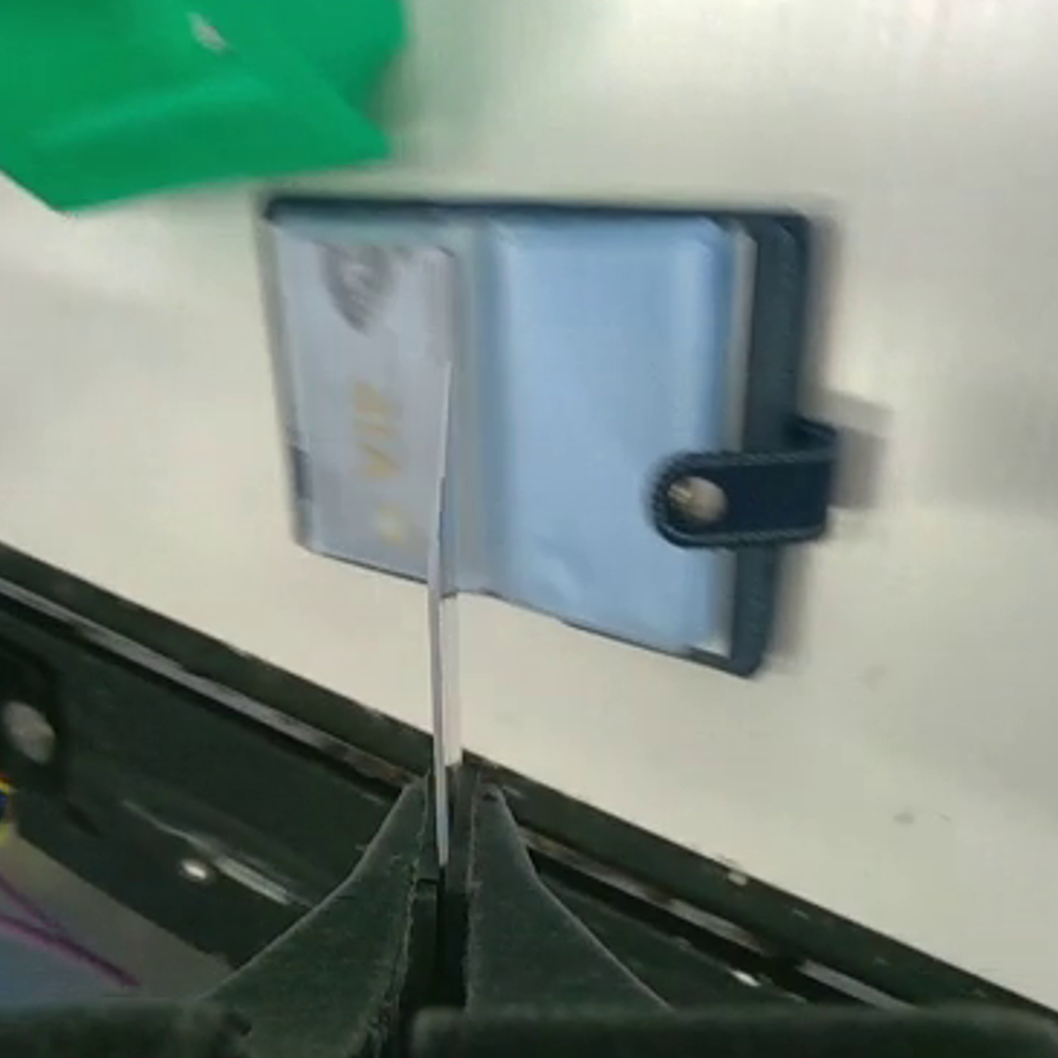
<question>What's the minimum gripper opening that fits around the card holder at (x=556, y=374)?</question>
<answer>Somewhere near 9.7 cm.</answer>
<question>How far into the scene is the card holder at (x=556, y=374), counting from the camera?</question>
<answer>It's 26.6 cm away.</answer>
